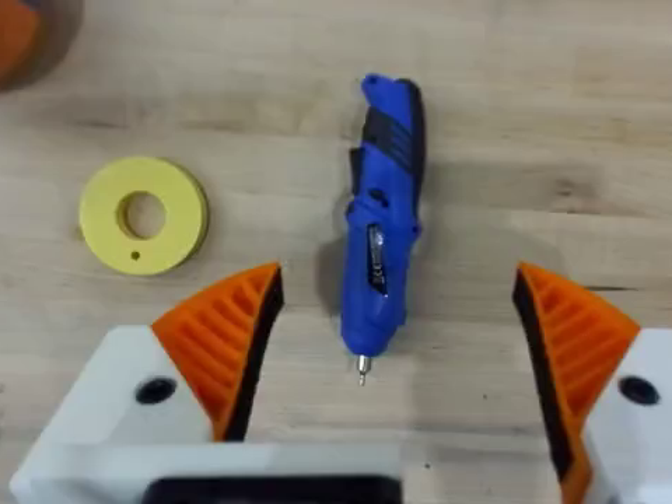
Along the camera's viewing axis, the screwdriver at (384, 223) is 36 centimeters out.
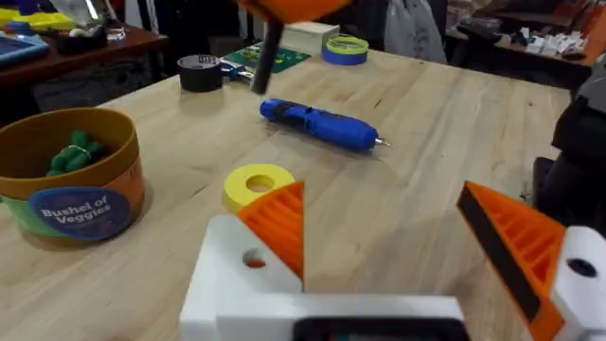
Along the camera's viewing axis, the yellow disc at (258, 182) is 45 centimeters out.
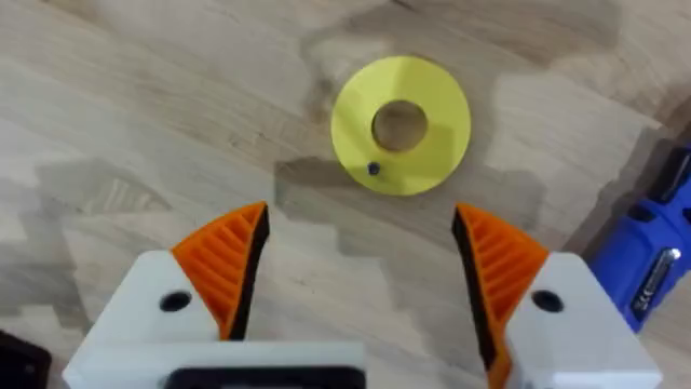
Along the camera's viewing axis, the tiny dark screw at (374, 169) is 26 centimeters out.
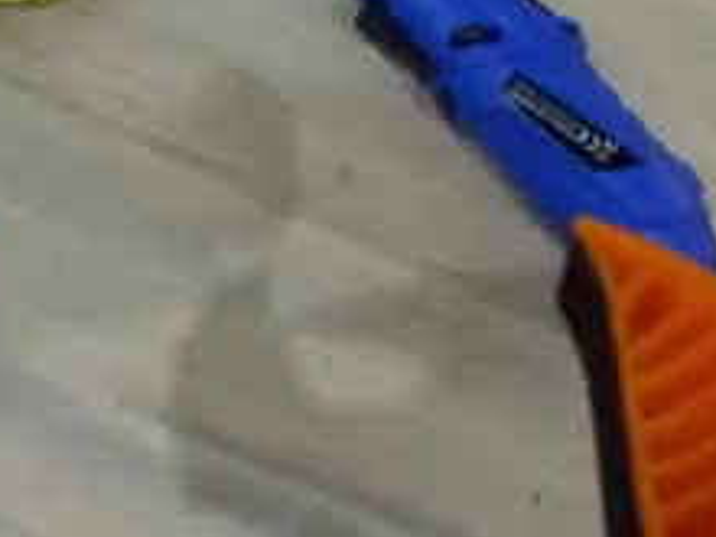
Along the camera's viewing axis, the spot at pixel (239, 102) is 44 centimeters out.
